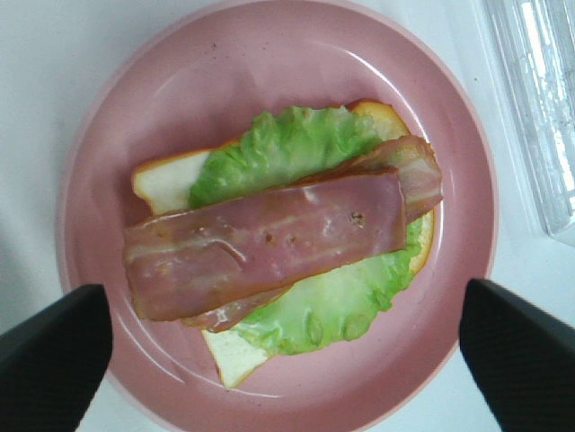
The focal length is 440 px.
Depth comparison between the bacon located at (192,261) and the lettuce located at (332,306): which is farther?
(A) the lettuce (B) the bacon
(A)
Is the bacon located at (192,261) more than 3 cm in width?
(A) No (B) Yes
(B)
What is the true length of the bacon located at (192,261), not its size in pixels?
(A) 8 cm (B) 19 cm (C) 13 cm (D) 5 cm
(C)
